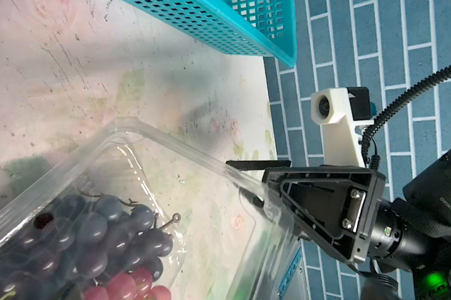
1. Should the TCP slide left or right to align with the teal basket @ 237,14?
right
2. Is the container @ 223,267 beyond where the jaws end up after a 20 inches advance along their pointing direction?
no
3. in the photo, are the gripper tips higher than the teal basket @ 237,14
no
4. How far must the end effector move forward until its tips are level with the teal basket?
8.3 inches
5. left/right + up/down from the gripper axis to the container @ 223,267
right by 0.1 inches, down by 10.6 inches
